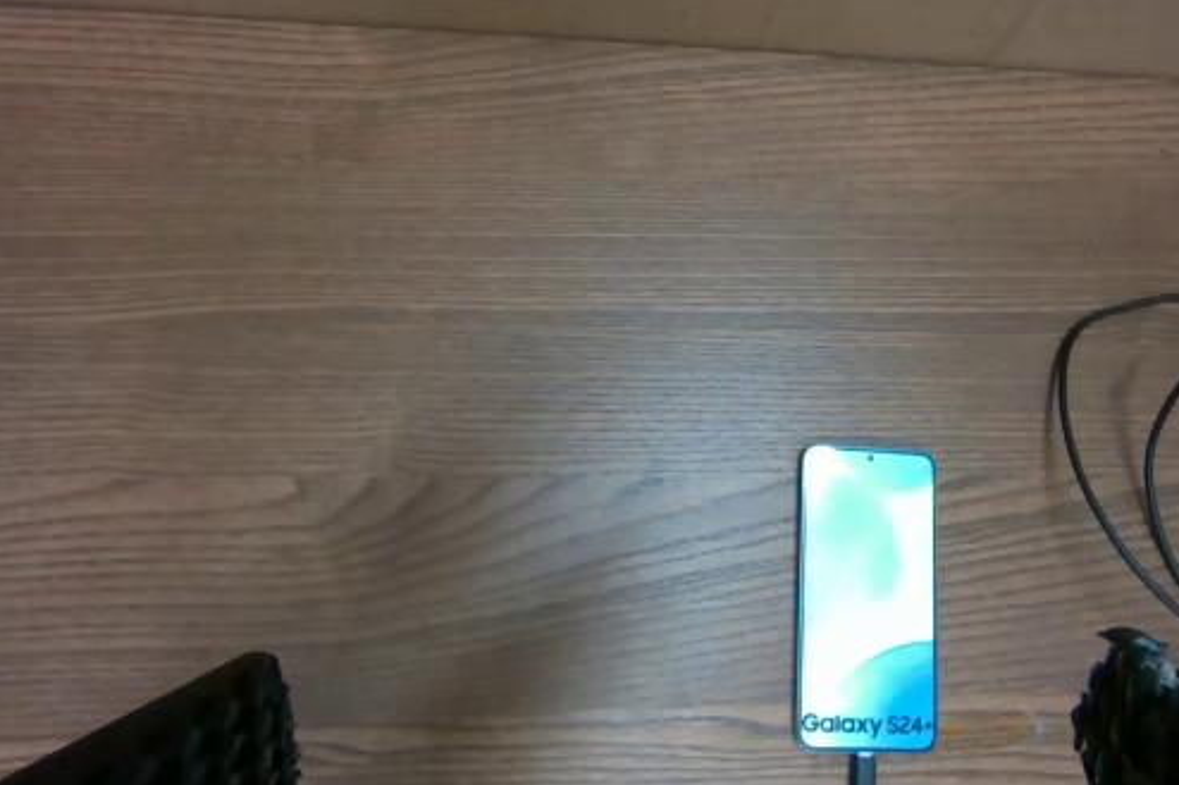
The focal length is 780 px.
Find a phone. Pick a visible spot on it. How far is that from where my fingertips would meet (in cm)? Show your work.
Where the fingertips would meet: pixel (658, 695), depth ~ 9.5 cm
Phone: pixel (867, 645), depth ~ 40.8 cm
Forward = object depth - fingertip depth = 40.8 - 9.5 = 31.3 cm
Right of the fingertips ~ 10.7 cm
Down from the fingertips ~ 8.4 cm
Total distance = sqrt(forward**2 + right**2 + down**2) = sqrt(31.3**2 + 10.7**2 + 8.4**2) = 34.1 cm
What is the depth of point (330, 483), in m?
0.394
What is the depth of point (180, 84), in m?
0.417
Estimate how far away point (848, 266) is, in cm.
44.9
